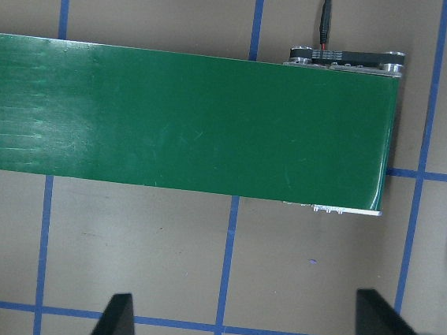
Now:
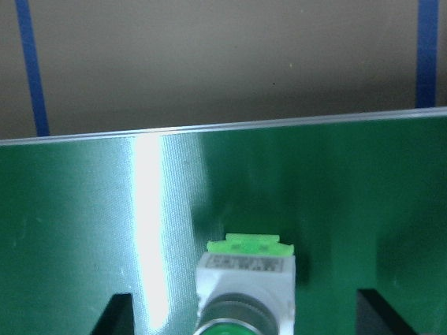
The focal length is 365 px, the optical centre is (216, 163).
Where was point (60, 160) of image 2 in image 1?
[86, 53]
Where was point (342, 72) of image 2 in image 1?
[218, 53]
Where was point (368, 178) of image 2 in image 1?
[216, 82]
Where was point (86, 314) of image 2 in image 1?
[79, 132]
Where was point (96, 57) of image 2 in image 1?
[101, 20]
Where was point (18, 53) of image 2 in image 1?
[57, 7]
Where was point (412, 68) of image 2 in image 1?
[247, 57]
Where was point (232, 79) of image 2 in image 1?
[169, 45]
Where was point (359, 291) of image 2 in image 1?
on the gripper
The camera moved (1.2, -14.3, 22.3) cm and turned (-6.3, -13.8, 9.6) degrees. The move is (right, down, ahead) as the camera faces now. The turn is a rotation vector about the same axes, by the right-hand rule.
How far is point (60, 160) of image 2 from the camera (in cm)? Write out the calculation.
Match in image 1: (86, 53)
Lens distortion: small
With the camera's turn undone = (86, 53) rotated by (6.3, 13.8, -9.6) degrees = (157, 32)
Shift in y = 32 − 160 = -128 px
Pixels from centre = 32 − 163 = -131 px
Depth = (focal length × move down − pixels from centre × move ahead) ÷ shift = (365 × (-14.3) − (-131) × 22.3) ÷ (-128) = (-5219.5 − (-2921.3)) ÷ (-128) = -2298.2 ÷ (-128) = 18.0 cm
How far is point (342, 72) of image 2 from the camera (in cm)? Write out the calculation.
Match in image 1: (218, 53)
Lens distortion: small
With the camera's turn undone = (218, 53) rotated by (6.3, 13.8, -9.6) degrees = (286, -2)
Shift in y = -2 − 72 = -74 px
Pixels from centre = -2 − 163 = -165 px
Depth = (focal length × move down − pixels from centre × move ahead) ÷ shift = (365 × (-14.3) − (-165) × 22.3) ÷ (-74) = (-5219.5 − (-3679.5)) ÷ (-74) = -1540 ÷ (-74) = 20.8 cm
